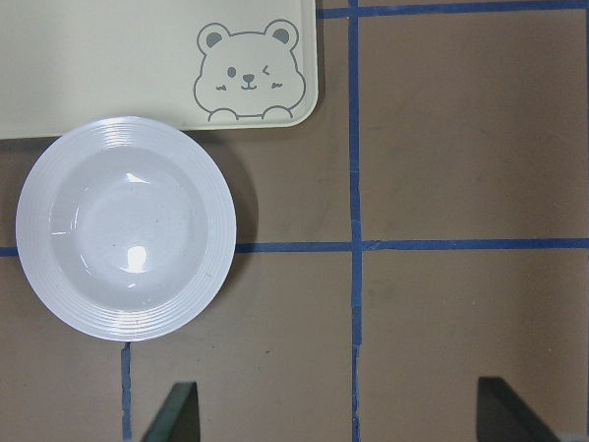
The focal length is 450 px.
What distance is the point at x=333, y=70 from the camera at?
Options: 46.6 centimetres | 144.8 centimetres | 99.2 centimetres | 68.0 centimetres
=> 46.6 centimetres
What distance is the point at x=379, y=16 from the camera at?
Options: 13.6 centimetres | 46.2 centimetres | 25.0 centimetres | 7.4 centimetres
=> 46.2 centimetres
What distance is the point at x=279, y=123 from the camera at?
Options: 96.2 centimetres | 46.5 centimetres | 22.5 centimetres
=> 46.5 centimetres
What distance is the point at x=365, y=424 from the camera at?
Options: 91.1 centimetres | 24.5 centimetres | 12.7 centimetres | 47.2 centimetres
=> 47.2 centimetres
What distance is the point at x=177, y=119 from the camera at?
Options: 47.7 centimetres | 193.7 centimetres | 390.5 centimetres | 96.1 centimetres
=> 47.7 centimetres
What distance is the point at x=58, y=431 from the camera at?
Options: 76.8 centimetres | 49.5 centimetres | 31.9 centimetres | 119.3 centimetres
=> 49.5 centimetres
